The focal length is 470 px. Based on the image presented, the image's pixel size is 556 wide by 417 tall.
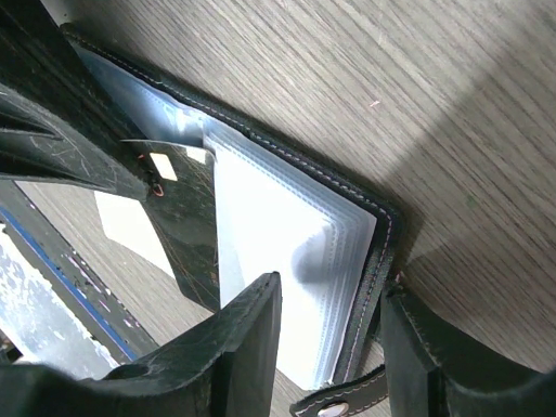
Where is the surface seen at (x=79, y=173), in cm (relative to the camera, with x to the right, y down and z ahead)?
(-7.1, -1.2, 18.0)

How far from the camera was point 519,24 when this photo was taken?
0.281 ft

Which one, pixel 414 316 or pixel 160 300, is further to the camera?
pixel 160 300

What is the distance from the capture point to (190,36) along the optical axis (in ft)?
0.499

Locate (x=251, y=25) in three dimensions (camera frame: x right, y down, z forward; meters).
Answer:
(-0.007, -0.050, 0.133)

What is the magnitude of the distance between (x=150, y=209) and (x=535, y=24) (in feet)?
0.510

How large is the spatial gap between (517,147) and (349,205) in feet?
0.152

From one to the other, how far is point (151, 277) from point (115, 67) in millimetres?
136

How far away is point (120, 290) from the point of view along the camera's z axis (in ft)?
1.065

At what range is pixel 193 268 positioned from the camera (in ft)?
0.667

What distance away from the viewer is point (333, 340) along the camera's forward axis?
159 millimetres

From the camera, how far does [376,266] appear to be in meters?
0.131

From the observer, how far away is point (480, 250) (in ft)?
0.379

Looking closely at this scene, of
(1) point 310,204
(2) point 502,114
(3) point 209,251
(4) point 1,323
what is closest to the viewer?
(2) point 502,114

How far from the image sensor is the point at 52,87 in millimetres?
157

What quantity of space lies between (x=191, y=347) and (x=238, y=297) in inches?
1.34

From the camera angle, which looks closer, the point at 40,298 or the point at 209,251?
the point at 209,251

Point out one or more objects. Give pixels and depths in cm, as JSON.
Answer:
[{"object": "thin dark glossy card", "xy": [189, 218], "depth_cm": 18.3}]
